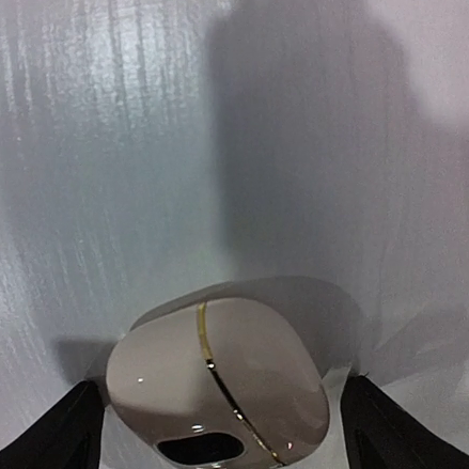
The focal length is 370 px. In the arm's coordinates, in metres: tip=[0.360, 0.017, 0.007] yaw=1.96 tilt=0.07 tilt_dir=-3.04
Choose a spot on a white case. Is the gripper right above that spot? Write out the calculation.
White case: at (216, 376)
Spot straight below the gripper: (221, 400)
Error right in the picture ≈ -0.002 m
Error up in the picture ≈ 0.029 m
Picture right, in the arm's axes = (cos(yaw), sin(yaw)) = (cos(1.96), sin(1.96)) = (-0.379, 0.925)
Picture up, in the arm's axes = (-sin(yaw), cos(yaw)) = (-0.925, -0.379)
Move = error right × picture right + error up × picture up = -0.002 × (-0.379, 0.925) + 0.029 × (-0.925, -0.379) = (-0.026, -0.013) m
Target = tip + move = (0.360, 0.017) + (-0.026, -0.013) = (0.334, 0.004) m
Length of the move = √((-0.026)² + (-0.013)²) = 0.029 m
Lined up (within 0.02 m)? 0.029 ≥ 0.02, so no
